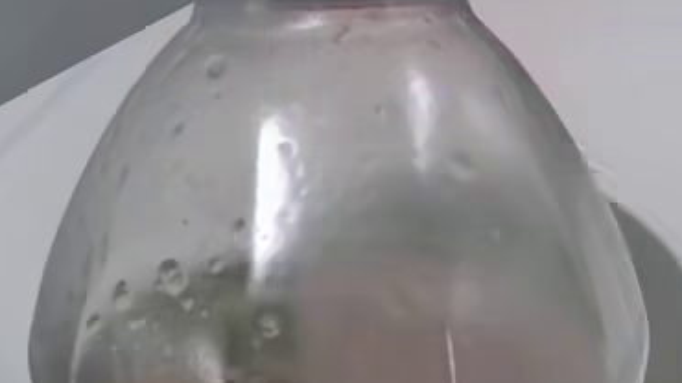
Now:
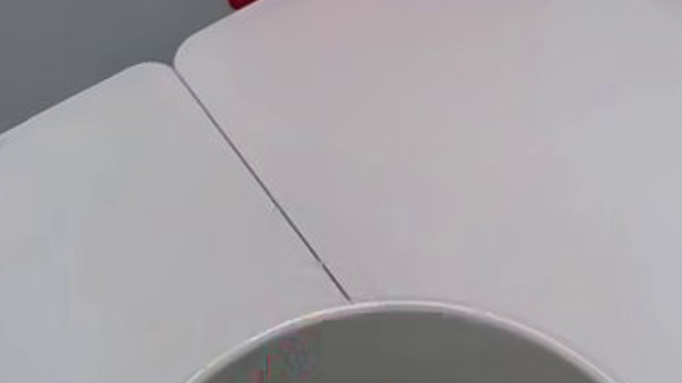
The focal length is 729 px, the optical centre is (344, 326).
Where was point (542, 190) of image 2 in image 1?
[592, 99]
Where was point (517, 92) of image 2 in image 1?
[571, 11]
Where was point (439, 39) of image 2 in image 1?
out of view
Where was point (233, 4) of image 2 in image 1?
out of view
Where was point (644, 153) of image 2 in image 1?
out of view
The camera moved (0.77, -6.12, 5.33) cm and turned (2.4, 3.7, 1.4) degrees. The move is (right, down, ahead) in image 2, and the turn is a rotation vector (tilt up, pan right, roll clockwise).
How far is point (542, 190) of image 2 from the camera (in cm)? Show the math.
Match in image 1: (592, 99)
Lens distortion: small
Without the rotation = (592, 99) rotated by (-2.4, -3.7, -1.4) degrees = (533, 131)
Shift in y = 131 − 190 = -59 px
Pixels from centre = 131 − 326 = -195 px
Depth = (focal length × move down − pixels from centre × move ahead) / shift = (729 × (-6.12) − (-195) × 5.33) / (-59) = (-4461.48 − (-1039.35)) / (-59) = -3422.13 / (-59) = 58.0 cm
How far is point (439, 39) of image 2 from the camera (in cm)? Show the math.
Match in image 1: out of view, so can't triangulate
Estimated depth ≈ 68.1 cm
